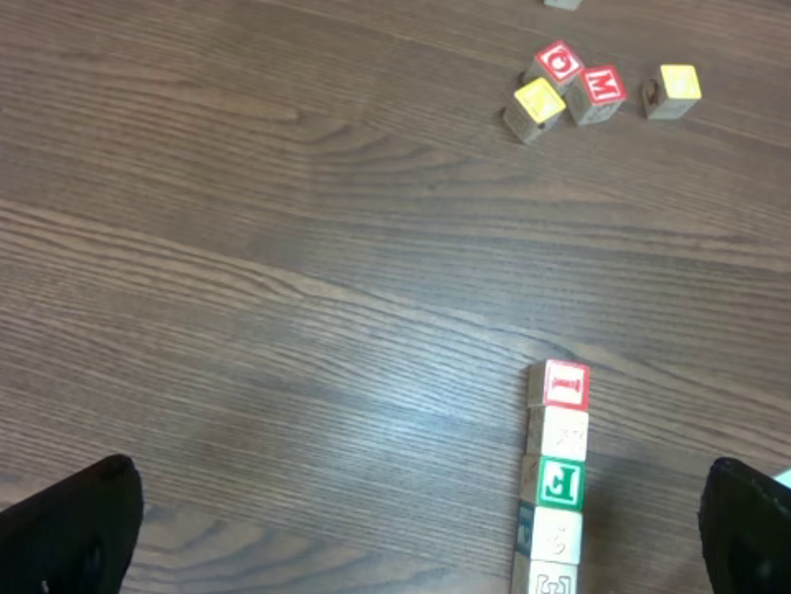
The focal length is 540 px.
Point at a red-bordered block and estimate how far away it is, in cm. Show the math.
Location: (561, 378)
Endpoints: (530, 382), (589, 386)
Apparent size = sqrt((589 - 530)^2 + (386 - 382)^2) = 59 px
True size ≈ 3.7 cm
Distance from the camera = focal length * true size / apparent size = 540 * 3.7 / 59 = 33.9 cm
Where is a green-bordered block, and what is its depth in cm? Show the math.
Location: (552, 476)
Endpoints: (522, 478), (584, 487)
Apparent size = sqrt((584 - 522)^2 + (487 - 478)^2) = 63 px
True size ≈ 3.8 cm
Distance from the camera = focal length * true size / apparent size = 540 * 3.8 / 63 = 32.6 cm
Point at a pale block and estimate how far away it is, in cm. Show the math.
Location: (549, 527)
Endpoints: (517, 529), (581, 537)
Apparent size = sqrt((581 - 517)^2 + (537 - 529)^2) = 64 px
True size ≈ 3.8 cm
Distance from the camera = focal length * true size / apparent size = 540 * 3.8 / 64 = 32.1 cm
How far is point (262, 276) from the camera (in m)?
0.361
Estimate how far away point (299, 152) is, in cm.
38.8
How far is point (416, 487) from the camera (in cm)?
34.3
